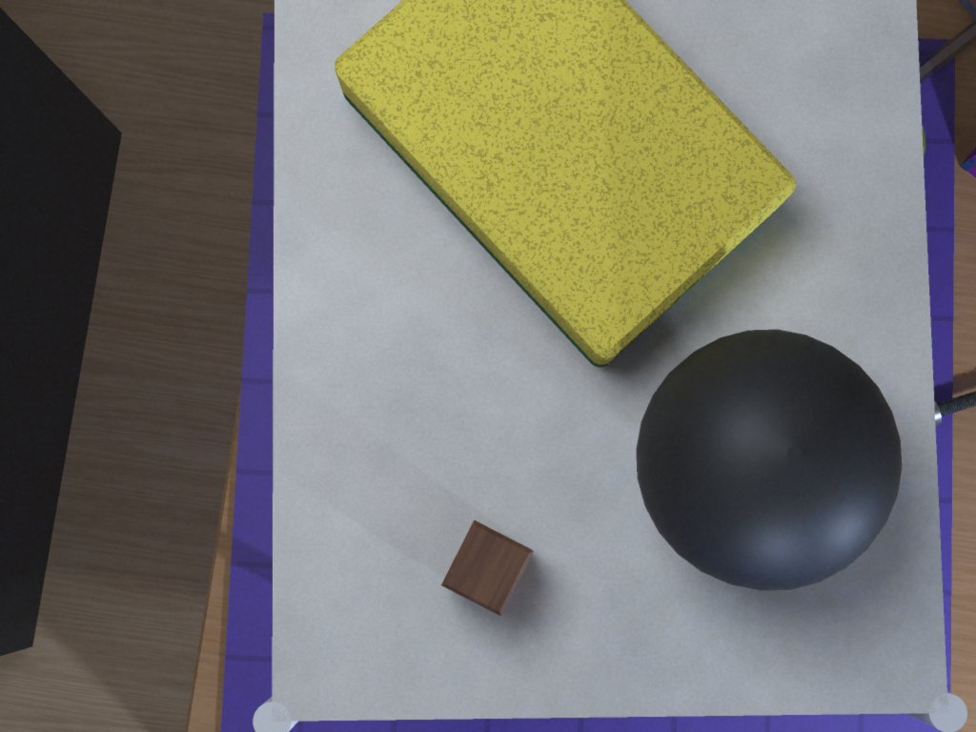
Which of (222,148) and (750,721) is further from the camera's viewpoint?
(222,148)

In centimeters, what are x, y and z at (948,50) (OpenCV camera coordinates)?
(24.9, -17.1, 76.9)

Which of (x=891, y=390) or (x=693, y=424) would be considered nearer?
(x=693, y=424)

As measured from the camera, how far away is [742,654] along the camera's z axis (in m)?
0.393

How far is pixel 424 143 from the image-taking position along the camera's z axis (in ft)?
1.250

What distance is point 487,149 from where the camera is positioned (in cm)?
38.1

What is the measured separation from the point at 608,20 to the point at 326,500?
153 mm

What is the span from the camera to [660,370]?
40.2cm

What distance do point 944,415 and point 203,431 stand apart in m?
0.897

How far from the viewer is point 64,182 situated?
1339 millimetres

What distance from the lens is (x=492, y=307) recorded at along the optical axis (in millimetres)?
404

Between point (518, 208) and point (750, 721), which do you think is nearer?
point (518, 208)

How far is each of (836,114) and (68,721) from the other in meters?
1.231

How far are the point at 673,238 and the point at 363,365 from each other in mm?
94

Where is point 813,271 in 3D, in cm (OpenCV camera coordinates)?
(9.2, -2.7, 40.4)

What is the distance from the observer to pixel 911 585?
395 mm

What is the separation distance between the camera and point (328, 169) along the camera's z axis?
408mm
